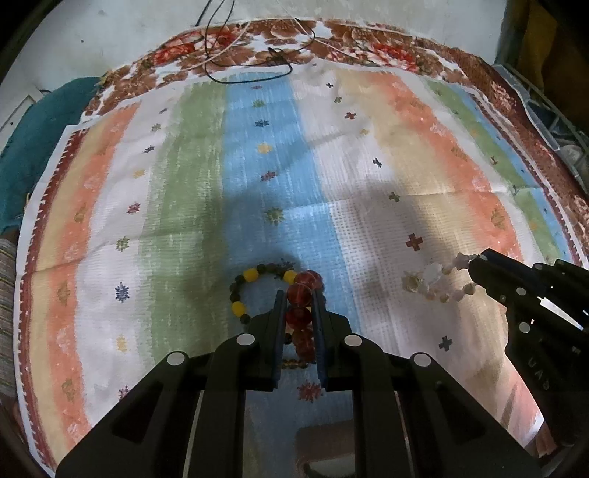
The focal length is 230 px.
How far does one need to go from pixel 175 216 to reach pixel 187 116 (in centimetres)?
21.6

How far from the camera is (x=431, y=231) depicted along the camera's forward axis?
0.762ft

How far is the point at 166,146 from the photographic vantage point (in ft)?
0.938

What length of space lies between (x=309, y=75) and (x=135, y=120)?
378 millimetres

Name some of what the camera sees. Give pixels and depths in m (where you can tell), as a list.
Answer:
- red bead bracelet [300,316]
- thin pale string [236,44]
- teal cloth [33,147]
- black cord [254,63]
- striped cloth [184,177]: 0.260 m
- yellow-and-black bead bracelet [245,291]

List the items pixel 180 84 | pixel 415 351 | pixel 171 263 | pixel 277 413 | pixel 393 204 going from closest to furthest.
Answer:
pixel 277 413, pixel 415 351, pixel 171 263, pixel 393 204, pixel 180 84

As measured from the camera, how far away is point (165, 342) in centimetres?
17.4

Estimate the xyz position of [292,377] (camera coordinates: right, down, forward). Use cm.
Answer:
(-0.5, 11.7, 17.1)

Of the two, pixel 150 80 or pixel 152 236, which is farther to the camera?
pixel 150 80

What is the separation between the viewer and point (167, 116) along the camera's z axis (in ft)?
1.056

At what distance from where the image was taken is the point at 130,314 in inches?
7.15

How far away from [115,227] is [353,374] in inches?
12.24

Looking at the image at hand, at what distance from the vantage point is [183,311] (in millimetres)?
190

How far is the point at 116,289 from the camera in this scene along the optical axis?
7.52 inches

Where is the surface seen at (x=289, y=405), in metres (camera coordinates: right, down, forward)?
(-0.008, 0.141, 0.159)

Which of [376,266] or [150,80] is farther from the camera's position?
[150,80]

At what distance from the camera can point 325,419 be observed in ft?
0.504

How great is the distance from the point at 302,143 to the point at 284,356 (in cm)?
25.8
